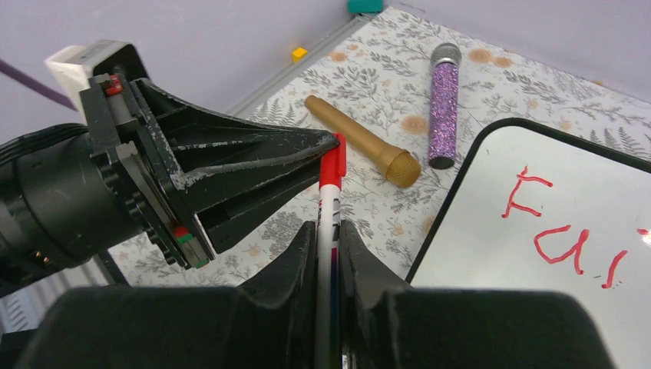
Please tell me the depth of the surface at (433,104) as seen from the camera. about 0.505 metres
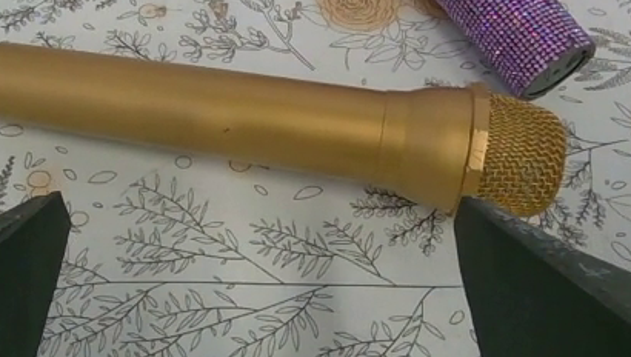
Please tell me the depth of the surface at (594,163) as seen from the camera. about 0.276 metres
